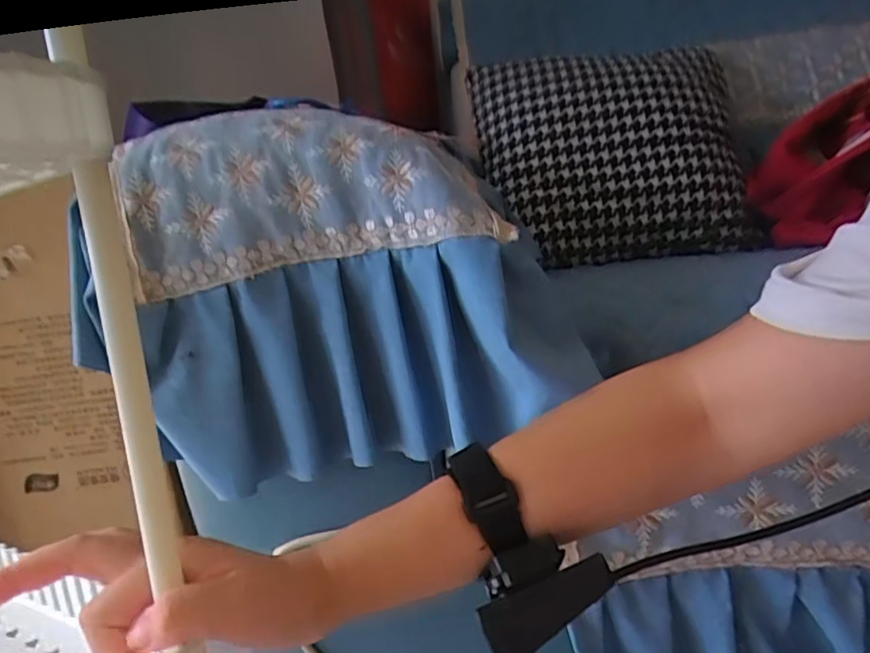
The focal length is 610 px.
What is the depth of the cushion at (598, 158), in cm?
80.6
